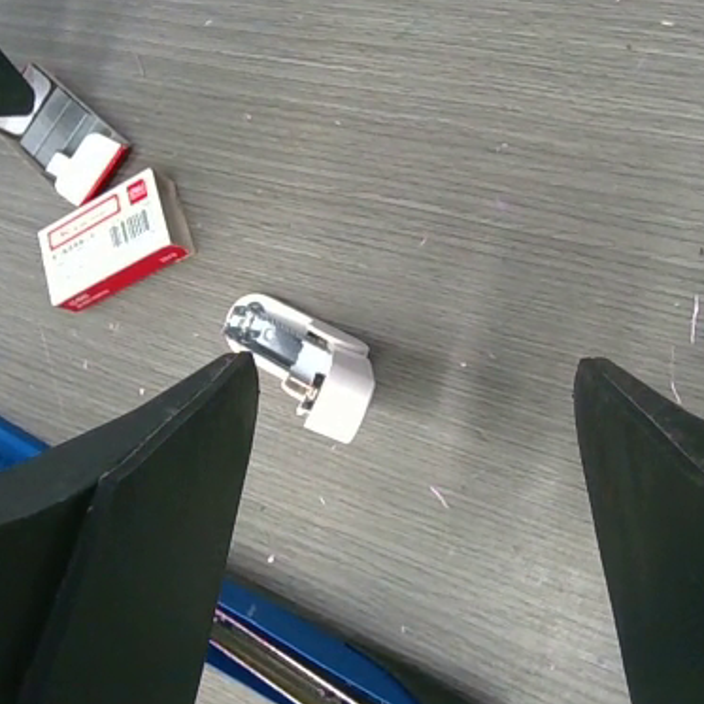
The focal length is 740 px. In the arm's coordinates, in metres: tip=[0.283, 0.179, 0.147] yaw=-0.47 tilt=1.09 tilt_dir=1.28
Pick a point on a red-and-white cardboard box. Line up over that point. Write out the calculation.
Red-and-white cardboard box: at (129, 233)
Going straight down, the gripper lands at: (534, 397)
Error right in the picture ≈ -0.171 m
Error up in the picture ≈ 0.071 m
Picture right, in the arm's axes = (cos(yaw), sin(yaw)) = (cos(-0.47), sin(-0.47)) = (0.892, -0.453)
Picture up, in the arm's axes = (-sin(yaw), cos(yaw)) = (0.453, 0.892)
Move = error right × picture right + error up × picture up = -0.171 × (0.892, -0.453) + 0.071 × (0.453, 0.892) = (-0.120, 0.141) m
New position = tip + move = (0.283, 0.179) + (-0.120, 0.141) = (0.163, 0.320) m
Distance to move = √((-0.120)² + 0.141²) = 0.185 m
Already lined up (within 0.02 m)? 0.185 ≥ 0.02, so no
